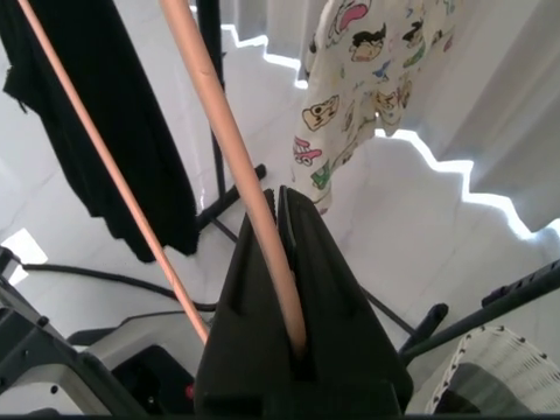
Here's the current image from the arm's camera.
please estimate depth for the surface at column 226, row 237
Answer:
~121.2 cm
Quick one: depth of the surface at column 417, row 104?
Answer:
~133.5 cm
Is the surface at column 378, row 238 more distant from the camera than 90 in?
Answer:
no
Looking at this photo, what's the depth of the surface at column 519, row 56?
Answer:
~101.8 cm
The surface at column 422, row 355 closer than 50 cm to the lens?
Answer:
no
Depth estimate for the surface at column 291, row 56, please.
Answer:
~156.3 cm
